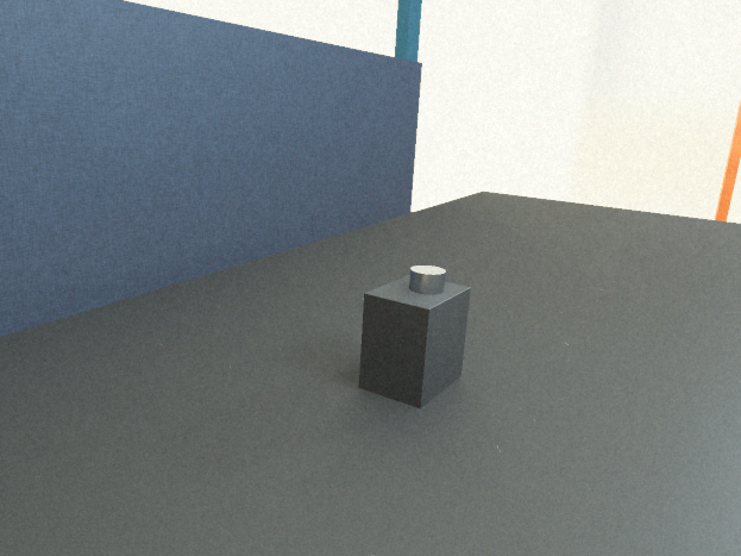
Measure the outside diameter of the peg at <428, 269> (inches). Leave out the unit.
1.0

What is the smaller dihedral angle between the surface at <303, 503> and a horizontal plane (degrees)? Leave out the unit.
0

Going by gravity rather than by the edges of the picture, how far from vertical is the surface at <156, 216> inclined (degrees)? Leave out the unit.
0

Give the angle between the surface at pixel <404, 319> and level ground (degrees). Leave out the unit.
90

